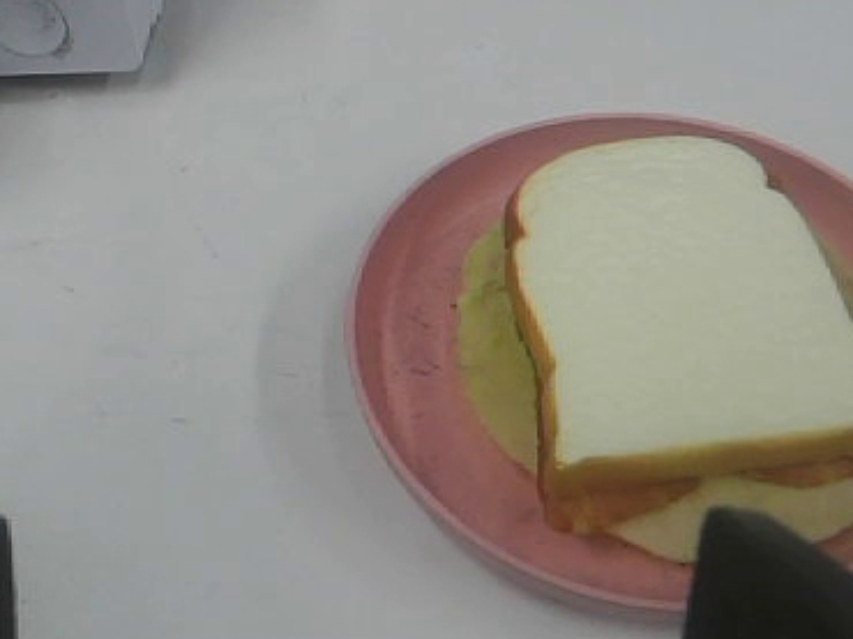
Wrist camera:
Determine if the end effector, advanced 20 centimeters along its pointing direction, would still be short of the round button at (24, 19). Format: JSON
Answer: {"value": true}
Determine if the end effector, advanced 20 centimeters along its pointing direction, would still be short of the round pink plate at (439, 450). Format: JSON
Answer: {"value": true}
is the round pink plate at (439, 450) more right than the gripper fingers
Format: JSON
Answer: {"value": true}
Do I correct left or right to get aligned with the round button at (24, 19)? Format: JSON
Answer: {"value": "left"}
